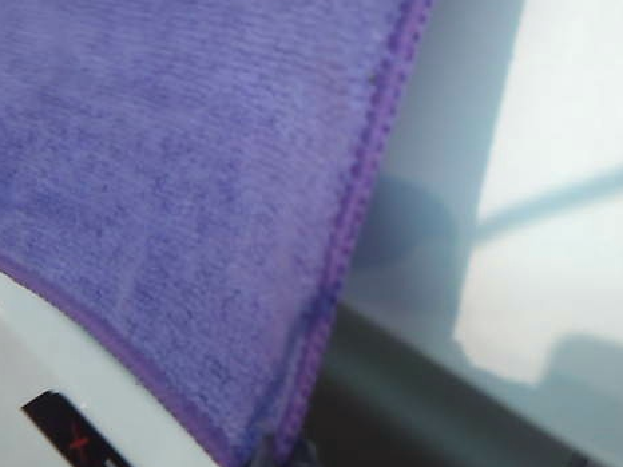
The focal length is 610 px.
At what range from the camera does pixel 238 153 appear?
0.14 m

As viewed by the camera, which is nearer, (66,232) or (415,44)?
(415,44)

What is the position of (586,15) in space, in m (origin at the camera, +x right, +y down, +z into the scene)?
(0.046, -0.036, 0.098)

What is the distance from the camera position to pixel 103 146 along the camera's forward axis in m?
0.18

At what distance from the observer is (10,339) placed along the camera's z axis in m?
0.27

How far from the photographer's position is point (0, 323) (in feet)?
0.89

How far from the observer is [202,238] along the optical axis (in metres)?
0.15

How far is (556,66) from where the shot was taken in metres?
0.10

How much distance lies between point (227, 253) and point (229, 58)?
0.151ft

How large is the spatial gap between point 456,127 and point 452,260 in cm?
2.8

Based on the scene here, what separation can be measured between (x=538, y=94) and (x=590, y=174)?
0.02 metres

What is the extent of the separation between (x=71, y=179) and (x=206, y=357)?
75 mm

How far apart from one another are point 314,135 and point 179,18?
51 mm

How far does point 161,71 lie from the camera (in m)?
0.16

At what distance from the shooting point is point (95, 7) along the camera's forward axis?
17.0 cm

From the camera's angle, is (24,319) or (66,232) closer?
(66,232)

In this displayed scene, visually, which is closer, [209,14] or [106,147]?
[209,14]

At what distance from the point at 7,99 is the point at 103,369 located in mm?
98

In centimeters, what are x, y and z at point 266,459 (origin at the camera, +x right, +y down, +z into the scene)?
(-0.6, 3.3, 9.0)

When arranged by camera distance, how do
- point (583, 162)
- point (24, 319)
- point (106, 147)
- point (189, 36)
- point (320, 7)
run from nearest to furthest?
point (583, 162)
point (320, 7)
point (189, 36)
point (106, 147)
point (24, 319)

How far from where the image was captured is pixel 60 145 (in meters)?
0.19

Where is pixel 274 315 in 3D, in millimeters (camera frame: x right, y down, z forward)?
(-8, 18, 137)

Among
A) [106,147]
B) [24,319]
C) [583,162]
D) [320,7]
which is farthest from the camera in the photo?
[24,319]
